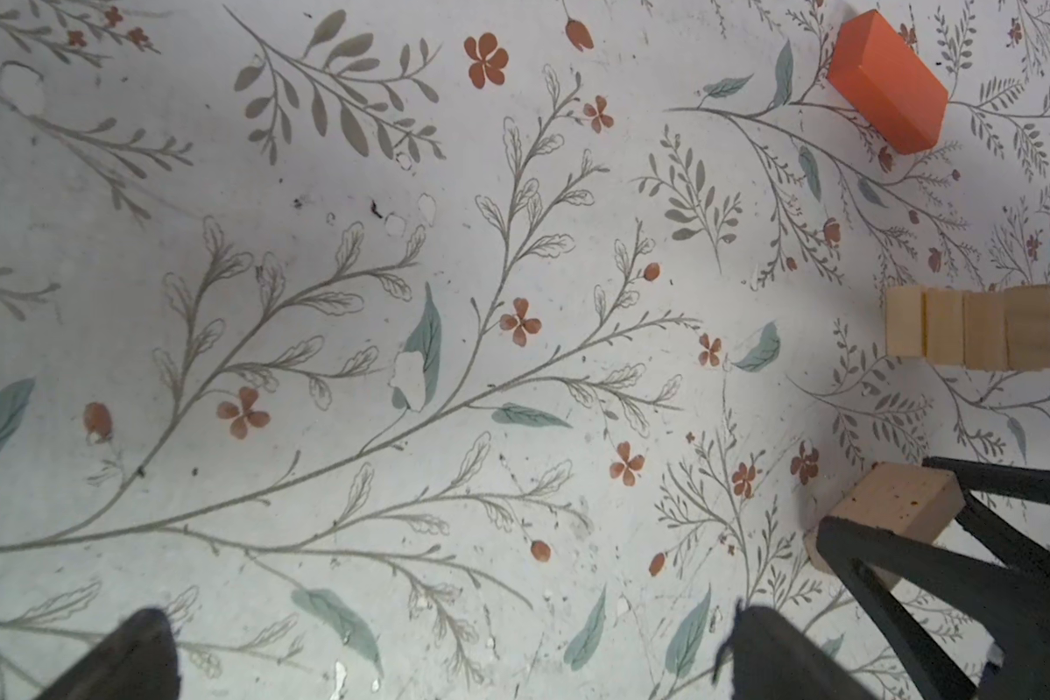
| the red-orange block @ (881, 75) real-world length (centimeters) | 7 |
| the red-orange block @ (881, 75) distance to camera (centimeters) | 26 |
| the plain wood block @ (905, 298) depth estimate (centimeters) | 27 |
| the red-orange block @ (881, 75) width, estimated (centimeters) | 3 |
